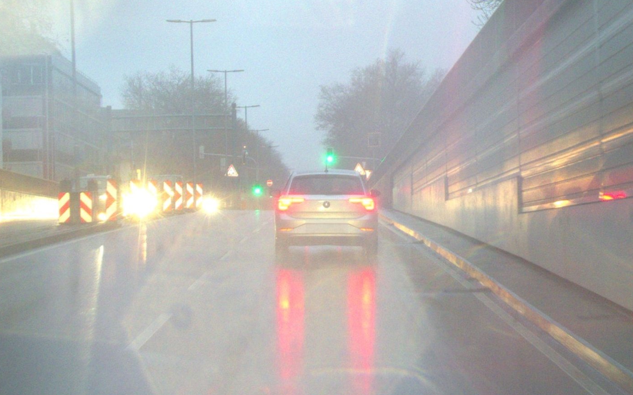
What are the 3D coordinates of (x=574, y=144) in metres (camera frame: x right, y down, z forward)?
(2.86, -0.59, 17.24)

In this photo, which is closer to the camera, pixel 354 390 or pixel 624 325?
pixel 624 325

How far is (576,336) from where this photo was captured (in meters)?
12.8

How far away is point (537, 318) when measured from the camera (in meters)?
14.8

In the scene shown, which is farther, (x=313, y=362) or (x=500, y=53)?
(x=500, y=53)

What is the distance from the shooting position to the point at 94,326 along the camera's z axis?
3670 cm

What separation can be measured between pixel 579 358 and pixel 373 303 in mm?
12651

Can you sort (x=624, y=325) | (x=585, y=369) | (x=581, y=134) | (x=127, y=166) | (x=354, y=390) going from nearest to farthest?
(x=585, y=369), (x=624, y=325), (x=581, y=134), (x=354, y=390), (x=127, y=166)

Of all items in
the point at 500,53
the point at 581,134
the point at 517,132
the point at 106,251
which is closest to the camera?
the point at 581,134

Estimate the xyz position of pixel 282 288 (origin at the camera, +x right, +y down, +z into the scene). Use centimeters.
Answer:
(-54, 142, 2444)

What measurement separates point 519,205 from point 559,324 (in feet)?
27.3

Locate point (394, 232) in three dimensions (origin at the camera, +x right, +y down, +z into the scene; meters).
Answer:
(1.22, 0.55, 24.44)

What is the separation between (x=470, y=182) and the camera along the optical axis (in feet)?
102

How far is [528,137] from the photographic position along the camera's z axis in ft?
71.4

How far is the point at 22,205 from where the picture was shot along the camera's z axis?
36.6 meters

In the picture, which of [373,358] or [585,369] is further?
[373,358]

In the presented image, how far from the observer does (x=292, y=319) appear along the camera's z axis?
24425 mm

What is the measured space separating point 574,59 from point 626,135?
329cm

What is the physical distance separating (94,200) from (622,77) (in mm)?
23708

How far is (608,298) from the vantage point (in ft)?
50.8

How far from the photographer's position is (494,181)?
26.3 m

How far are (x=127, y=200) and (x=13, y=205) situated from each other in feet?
9.09

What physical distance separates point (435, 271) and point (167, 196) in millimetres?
24985
